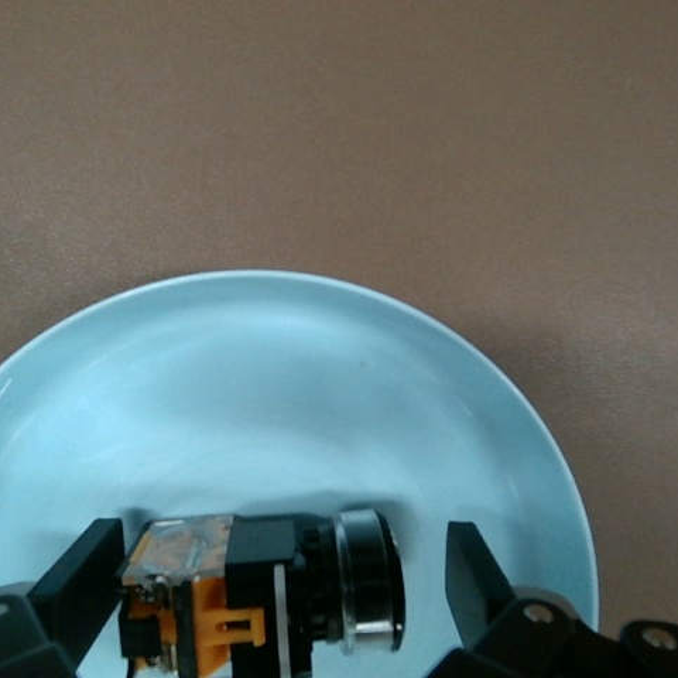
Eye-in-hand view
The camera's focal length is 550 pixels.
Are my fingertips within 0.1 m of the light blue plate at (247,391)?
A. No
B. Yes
B
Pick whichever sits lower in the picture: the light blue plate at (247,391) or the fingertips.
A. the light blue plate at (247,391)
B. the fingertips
B
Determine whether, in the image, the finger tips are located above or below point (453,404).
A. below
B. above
A
